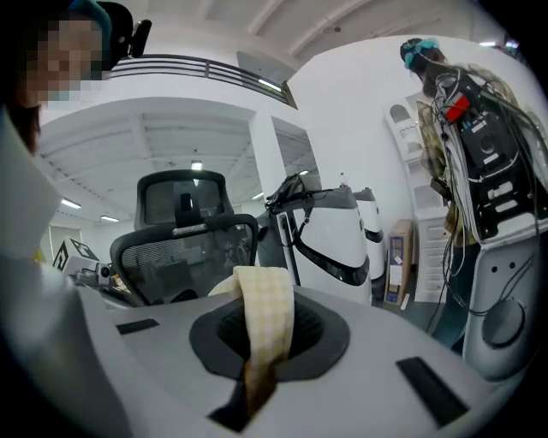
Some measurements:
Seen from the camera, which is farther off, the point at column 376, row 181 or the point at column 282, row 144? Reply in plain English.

The point at column 282, row 144 lies farther out.

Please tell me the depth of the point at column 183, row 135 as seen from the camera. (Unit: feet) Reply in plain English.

The depth is 5.2 ft.

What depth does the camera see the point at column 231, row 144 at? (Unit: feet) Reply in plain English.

Depth: 7.4 ft.

